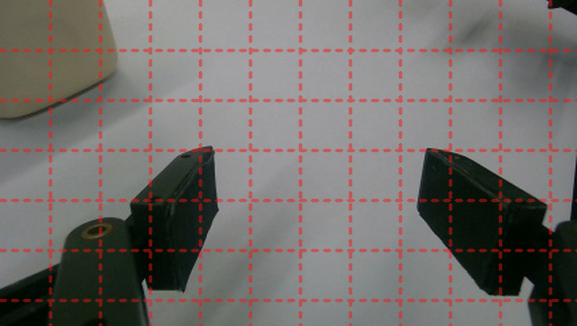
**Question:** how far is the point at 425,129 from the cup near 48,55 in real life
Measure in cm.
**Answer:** 24.9 cm

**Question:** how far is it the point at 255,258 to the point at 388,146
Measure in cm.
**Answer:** 12.7 cm

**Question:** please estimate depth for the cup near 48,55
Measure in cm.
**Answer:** 15.0 cm

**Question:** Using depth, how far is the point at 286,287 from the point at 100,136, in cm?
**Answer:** 13.7 cm

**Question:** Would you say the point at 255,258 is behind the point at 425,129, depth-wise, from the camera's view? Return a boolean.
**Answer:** false

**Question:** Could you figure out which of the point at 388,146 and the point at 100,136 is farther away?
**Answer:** the point at 388,146

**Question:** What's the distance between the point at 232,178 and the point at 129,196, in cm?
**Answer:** 5.5 cm

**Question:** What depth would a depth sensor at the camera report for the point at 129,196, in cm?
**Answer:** 15.7 cm

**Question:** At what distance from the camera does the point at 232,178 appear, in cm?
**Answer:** 17.6 cm

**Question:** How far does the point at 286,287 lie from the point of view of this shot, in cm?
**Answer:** 14.8 cm

